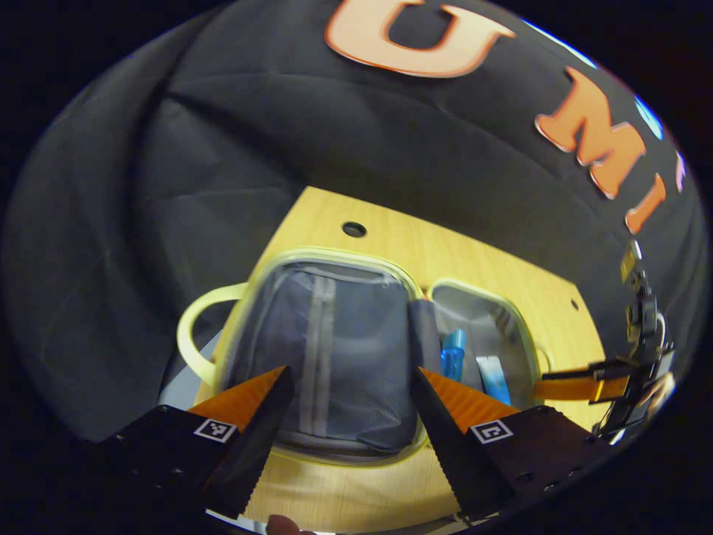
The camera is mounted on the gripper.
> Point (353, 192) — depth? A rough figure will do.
The camera is 574 millimeters from point (353, 192).
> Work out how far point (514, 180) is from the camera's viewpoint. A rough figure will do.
I'd say 442 millimeters.
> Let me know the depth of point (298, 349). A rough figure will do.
Estimated at 257 millimeters.
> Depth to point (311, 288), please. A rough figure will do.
Roughly 323 millimeters.
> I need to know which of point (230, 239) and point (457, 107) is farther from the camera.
It would be point (230, 239).
